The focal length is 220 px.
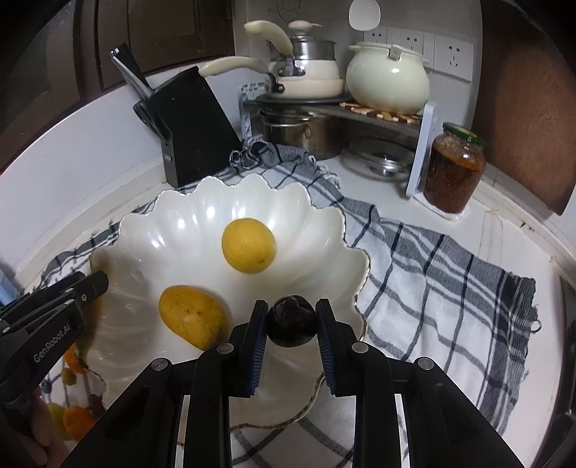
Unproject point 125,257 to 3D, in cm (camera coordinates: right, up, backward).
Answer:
(-20.2, -1.1, -21.7)

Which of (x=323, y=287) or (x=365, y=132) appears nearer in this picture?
(x=323, y=287)

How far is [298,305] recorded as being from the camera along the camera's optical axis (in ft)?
0.365

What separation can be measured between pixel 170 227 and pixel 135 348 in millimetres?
159

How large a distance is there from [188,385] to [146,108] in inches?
15.48

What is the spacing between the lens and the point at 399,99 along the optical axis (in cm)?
27.7

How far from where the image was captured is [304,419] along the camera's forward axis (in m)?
0.142

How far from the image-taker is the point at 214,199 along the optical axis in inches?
10.77

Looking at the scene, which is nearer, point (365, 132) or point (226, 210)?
point (226, 210)

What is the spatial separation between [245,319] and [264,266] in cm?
5.8

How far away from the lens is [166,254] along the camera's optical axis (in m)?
0.256

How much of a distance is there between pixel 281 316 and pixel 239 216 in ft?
0.631

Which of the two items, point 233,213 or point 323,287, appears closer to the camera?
point 323,287

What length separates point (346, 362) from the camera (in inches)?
2.76

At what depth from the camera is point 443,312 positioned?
0.643 feet

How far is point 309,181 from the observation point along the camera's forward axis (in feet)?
1.181

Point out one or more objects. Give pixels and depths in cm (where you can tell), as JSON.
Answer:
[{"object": "small slick dark round fruit", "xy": [291, 321], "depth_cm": 10.6}, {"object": "cream lidded pot", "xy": [389, 81], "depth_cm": 25.9}, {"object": "steel pot", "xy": [298, 133], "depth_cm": 40.2}, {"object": "cream saucepan", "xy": [306, 77], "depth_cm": 33.1}, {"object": "counter", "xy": [504, 230]}, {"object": "dark wooden board", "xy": [529, 107]}]

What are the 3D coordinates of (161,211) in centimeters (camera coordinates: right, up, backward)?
(-16.9, 4.7, -25.3)
